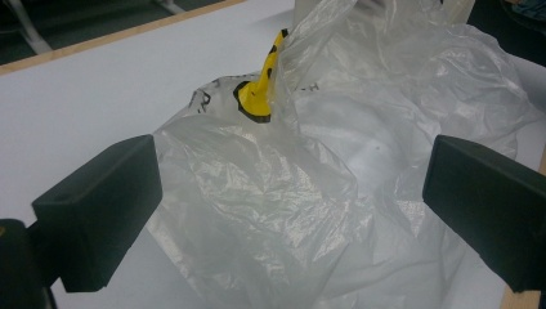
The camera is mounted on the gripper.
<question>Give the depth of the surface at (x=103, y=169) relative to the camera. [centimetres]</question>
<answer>6.3 centimetres from the camera.</answer>
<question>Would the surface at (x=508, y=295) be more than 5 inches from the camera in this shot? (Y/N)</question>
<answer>Y</answer>
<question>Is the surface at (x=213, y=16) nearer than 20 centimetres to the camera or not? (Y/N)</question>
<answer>N</answer>
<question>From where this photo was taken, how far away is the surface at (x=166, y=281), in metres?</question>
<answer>Depth: 0.199 metres.</answer>
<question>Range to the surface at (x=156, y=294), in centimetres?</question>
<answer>19.3 centimetres.</answer>
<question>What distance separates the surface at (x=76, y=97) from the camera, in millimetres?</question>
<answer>Estimated at 300 millimetres.</answer>
